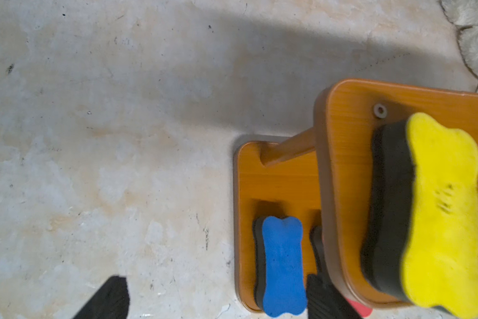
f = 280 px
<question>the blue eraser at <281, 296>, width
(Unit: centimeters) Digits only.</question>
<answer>3.7</answer>
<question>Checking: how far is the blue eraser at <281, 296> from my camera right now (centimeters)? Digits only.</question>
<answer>21.7</answer>
